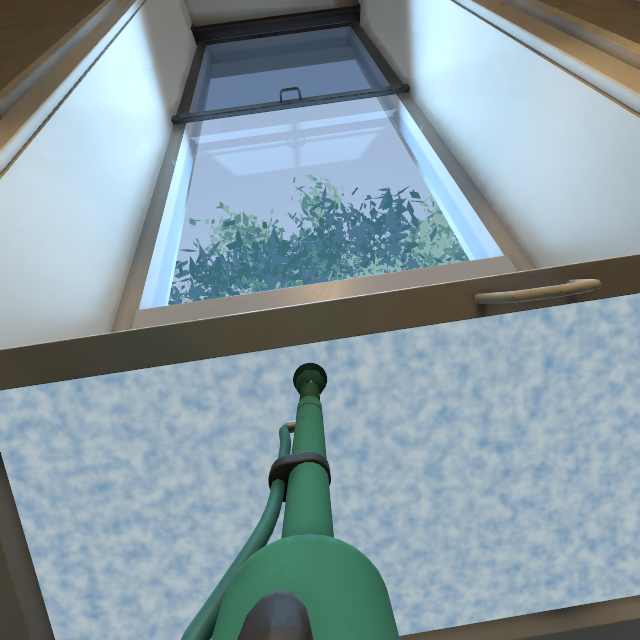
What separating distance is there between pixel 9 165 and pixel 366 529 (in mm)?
666

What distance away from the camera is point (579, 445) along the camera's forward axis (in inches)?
9.43

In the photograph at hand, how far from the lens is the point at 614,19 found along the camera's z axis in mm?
465

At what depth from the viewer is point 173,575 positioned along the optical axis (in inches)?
9.43

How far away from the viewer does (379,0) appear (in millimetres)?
962

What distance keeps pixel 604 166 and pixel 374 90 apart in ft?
2.549

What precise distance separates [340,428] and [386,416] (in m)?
0.047

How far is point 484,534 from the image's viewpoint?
24.5cm

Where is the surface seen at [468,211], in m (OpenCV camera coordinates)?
(0.362, -0.265, 0.572)

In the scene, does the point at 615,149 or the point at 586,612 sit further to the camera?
the point at 615,149

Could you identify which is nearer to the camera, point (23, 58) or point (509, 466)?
point (509, 466)

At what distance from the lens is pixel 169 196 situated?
2.145 ft

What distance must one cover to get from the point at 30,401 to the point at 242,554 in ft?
0.939

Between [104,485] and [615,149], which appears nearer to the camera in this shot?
[104,485]

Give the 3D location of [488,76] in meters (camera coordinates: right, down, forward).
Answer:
(0.368, -0.532, 0.512)

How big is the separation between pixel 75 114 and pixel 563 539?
0.982 meters

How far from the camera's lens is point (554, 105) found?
0.395m

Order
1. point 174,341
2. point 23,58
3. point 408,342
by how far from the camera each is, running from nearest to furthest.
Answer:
1. point 174,341
2. point 408,342
3. point 23,58

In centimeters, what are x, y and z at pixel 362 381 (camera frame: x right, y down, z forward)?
(4.1, 6.0, 22.7)

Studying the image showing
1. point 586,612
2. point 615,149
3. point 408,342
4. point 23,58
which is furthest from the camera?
point 23,58

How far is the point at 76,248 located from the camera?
1.354 feet

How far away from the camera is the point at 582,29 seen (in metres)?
0.399
